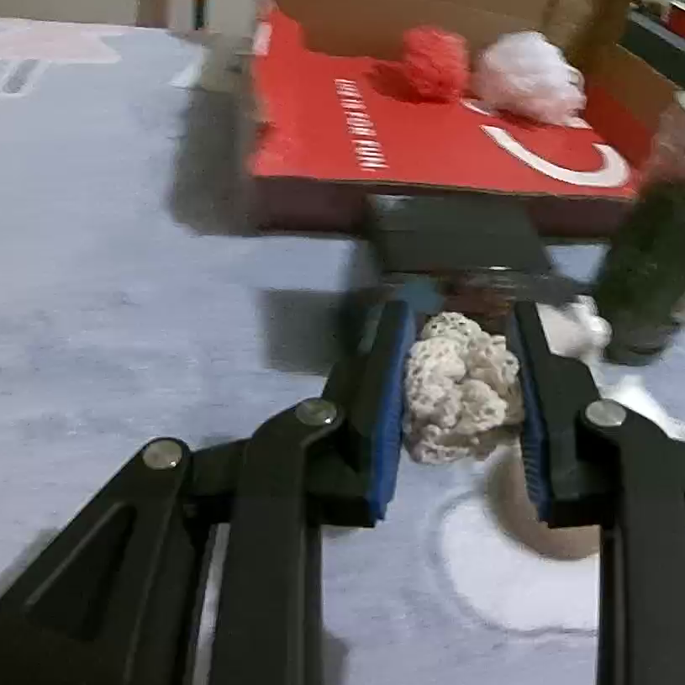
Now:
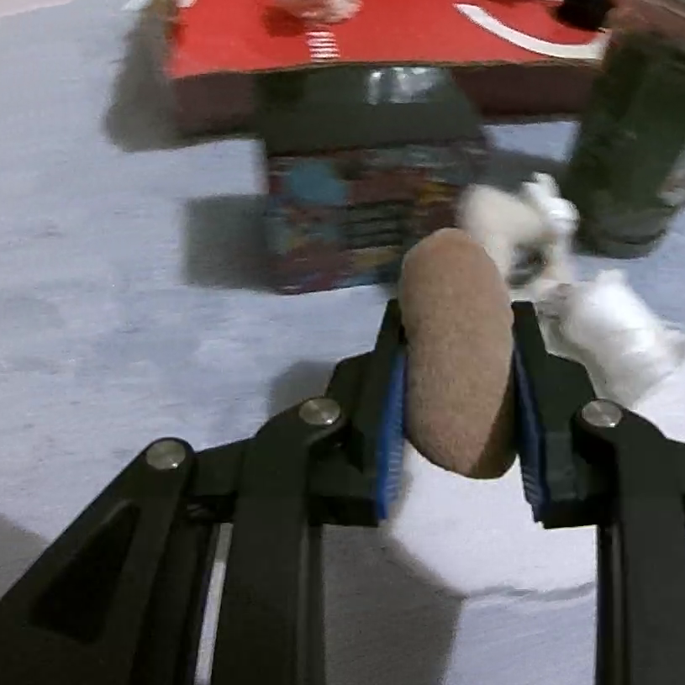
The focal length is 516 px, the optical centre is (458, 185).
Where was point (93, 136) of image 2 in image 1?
[158, 210]
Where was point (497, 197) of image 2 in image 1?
[551, 314]
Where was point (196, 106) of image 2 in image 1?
[272, 202]
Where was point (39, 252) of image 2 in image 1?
[112, 318]
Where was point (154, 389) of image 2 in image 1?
hidden
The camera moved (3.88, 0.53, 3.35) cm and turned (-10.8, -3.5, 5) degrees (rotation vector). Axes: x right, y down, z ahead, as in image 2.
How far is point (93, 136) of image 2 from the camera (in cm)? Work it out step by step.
Same point in image 1: (158, 210)
Lens distortion: too large to triangulate
Estimated depth ≈ 20.2 cm
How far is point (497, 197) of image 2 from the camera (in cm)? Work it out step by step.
Same point in image 1: (551, 314)
Lens distortion: small
With the camera's turn undone = (551, 314) rotated by (10.8, 3.5, -5) degrees = (588, 206)
Parallax in x = 588 - 497 = 91 px
Pixels from centre = 588 - 458 = 130 px
Depth = (focal length × move right - pixels from centre × move ahead) / parallax = (516 × 3.88 - 130 × 3.35) / 91 = (2002.08 - 435.5) / 91 = 1566.58 / 91 = 17.2 cm
